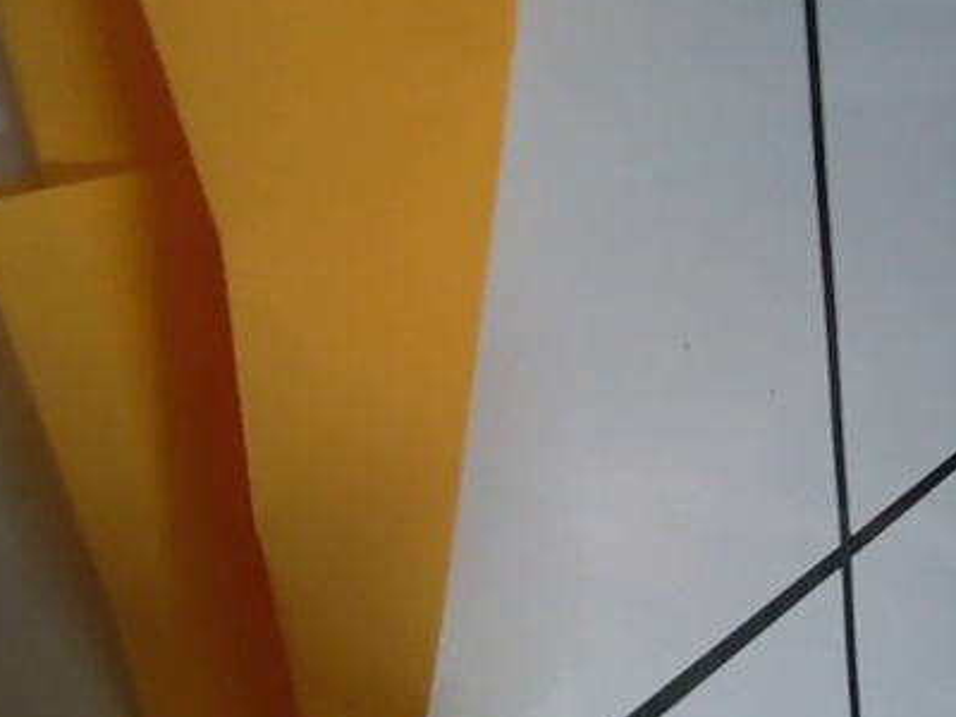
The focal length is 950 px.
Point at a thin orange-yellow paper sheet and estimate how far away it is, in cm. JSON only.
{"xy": [103, 271], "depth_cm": 6.9}
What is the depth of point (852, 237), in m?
0.15
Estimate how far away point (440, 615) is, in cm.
9.4
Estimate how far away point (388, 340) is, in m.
0.08
